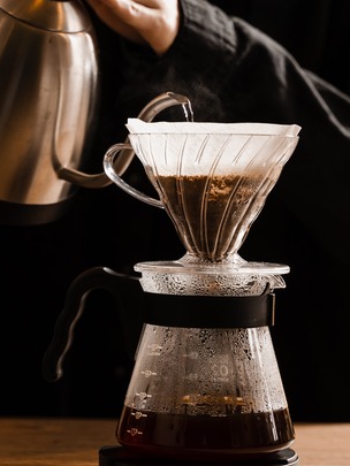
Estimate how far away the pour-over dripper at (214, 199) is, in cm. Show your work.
Edges: (103, 160), (289, 160)
Real span ~ 14.3 cm
Span in pixels = 289 - 103 = 186 px
Focal length ~ 1040 px
Depth = focal length * real span / span in pixels = 1040 * 14.3 / 186 = 80.0 cm
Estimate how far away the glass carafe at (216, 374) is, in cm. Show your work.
Edges: (204, 271), (204, 455)
Real span ~ 14.2 cm
Span in pixels = 455 - 271 = 184 px
Depth = focal length * real span / span in pixels = 1040 * 14.2 / 184 = 80.3 cm
